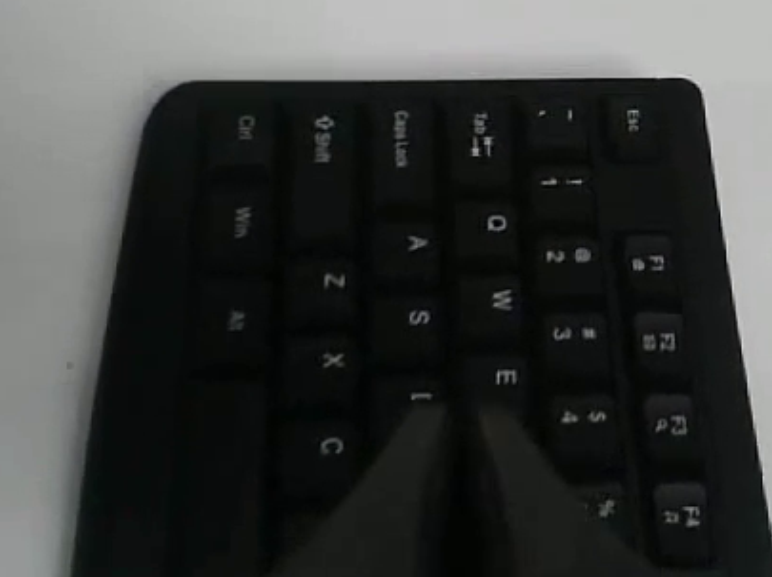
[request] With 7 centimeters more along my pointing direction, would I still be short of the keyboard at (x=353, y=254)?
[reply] Yes.
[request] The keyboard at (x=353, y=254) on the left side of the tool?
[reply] Yes.
